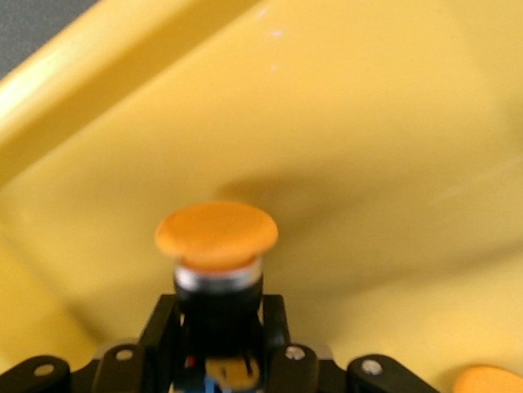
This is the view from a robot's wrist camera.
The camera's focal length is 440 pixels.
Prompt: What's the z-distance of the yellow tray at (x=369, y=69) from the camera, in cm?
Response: 14.9 cm

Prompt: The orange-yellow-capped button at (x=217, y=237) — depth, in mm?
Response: 135 mm

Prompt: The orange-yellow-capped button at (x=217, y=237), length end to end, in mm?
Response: 38 mm

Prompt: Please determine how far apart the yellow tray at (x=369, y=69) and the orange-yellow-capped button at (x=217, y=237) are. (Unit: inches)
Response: 3.0 in

